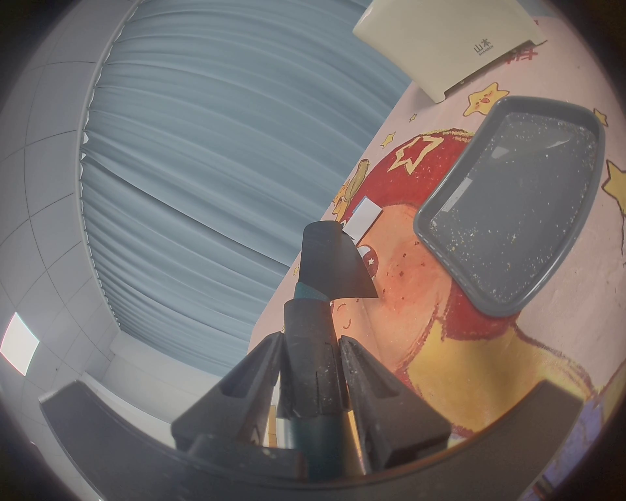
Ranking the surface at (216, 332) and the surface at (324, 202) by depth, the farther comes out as the surface at (216, 332).
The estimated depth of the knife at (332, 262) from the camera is 13.8 centimetres.
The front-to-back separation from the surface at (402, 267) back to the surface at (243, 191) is 77.8 centimetres.
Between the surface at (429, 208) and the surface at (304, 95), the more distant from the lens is the surface at (304, 95).
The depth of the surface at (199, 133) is 70.2 centimetres.
